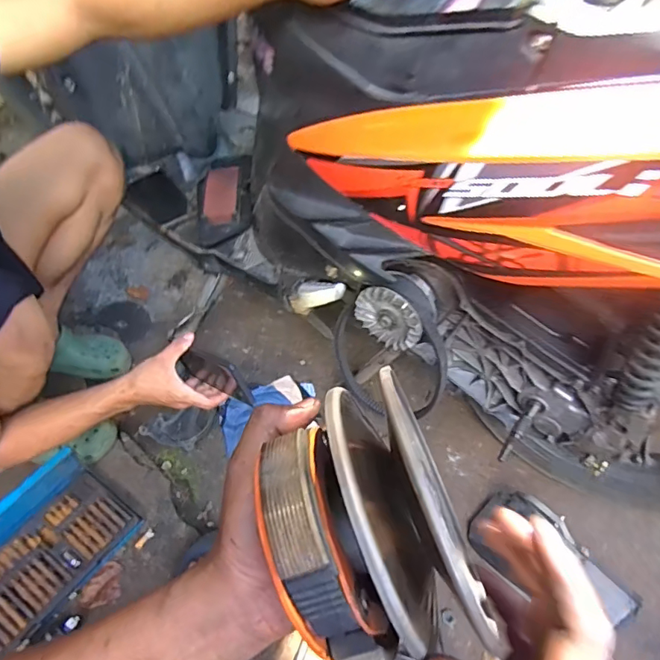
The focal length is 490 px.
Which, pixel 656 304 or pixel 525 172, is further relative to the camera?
pixel 656 304

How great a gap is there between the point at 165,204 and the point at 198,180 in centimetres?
9.0

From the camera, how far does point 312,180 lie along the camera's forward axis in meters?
0.621

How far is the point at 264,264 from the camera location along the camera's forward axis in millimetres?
821

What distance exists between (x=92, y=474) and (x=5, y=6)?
26.97 inches

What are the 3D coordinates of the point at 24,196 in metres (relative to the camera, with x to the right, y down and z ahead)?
(-0.494, -0.205, 0.813)

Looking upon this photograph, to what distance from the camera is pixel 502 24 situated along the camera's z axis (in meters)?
0.443

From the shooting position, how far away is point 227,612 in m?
0.226

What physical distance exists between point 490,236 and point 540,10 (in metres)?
0.170

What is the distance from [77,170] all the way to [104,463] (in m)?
0.510

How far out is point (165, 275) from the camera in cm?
127.0

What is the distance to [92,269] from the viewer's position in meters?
1.223

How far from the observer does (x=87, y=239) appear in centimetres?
90.2

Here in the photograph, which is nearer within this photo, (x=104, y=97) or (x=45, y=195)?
(x=45, y=195)

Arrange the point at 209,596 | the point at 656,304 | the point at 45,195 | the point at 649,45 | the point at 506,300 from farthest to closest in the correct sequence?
the point at 45,195, the point at 506,300, the point at 656,304, the point at 649,45, the point at 209,596

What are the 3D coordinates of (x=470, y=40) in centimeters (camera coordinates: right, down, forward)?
(11.6, -23.7, 46.0)

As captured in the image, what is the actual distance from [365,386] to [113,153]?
0.642 meters

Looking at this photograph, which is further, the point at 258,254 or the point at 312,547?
the point at 258,254

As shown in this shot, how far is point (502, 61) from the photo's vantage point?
0.447m

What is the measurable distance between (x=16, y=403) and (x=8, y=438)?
0.194 ft

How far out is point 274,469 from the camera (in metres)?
0.204

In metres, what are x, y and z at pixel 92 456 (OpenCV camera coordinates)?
(-0.448, 0.243, 0.883)

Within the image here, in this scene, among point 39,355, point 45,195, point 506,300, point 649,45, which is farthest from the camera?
point 45,195
